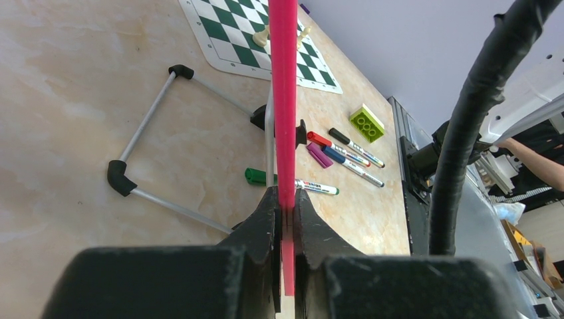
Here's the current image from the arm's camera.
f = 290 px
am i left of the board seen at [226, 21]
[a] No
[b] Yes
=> [a]
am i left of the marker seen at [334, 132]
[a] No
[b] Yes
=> [b]
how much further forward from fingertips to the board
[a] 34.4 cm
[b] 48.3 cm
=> [a]
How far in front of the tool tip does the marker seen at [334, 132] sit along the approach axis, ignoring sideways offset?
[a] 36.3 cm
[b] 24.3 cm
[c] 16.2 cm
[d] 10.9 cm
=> [b]
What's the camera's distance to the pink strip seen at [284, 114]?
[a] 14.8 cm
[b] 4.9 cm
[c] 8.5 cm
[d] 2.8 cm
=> [c]
